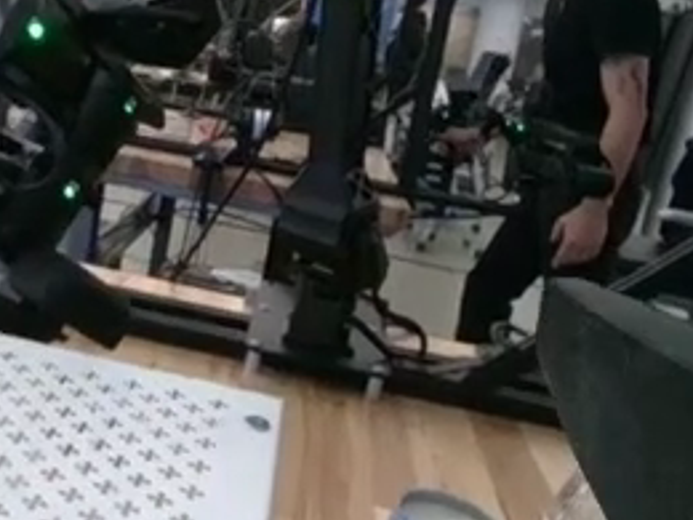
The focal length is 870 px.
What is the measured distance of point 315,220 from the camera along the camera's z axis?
2.447ft

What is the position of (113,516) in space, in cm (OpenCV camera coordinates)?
(-6.3, 6.9, 23.2)

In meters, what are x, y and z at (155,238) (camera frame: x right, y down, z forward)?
(-0.668, -0.073, 2.958)

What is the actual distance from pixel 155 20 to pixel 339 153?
293 mm

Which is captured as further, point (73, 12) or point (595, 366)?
point (73, 12)

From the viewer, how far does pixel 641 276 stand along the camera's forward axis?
0.80 meters

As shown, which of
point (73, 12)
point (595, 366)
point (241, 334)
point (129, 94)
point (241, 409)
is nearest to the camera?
point (595, 366)

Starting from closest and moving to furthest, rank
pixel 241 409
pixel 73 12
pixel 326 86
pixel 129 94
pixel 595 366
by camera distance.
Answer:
pixel 595 366, pixel 241 409, pixel 73 12, pixel 129 94, pixel 326 86

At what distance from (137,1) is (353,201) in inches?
12.66

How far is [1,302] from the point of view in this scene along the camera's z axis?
0.42m

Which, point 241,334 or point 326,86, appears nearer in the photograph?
point 326,86

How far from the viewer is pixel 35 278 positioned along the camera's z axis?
0.41 meters

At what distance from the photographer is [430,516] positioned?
0.53m

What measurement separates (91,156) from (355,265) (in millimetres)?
349

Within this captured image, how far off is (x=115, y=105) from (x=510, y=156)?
1.68 metres

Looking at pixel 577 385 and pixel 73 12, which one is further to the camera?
pixel 73 12

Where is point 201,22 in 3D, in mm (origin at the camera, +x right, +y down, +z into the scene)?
(-85, -138, 490)

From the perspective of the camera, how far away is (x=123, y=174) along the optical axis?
5.888 ft

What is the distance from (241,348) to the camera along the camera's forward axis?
78.8cm

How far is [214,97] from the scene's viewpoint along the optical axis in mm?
2058

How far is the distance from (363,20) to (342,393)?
12.52 inches

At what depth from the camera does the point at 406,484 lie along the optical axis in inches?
25.34

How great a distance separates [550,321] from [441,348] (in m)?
0.81
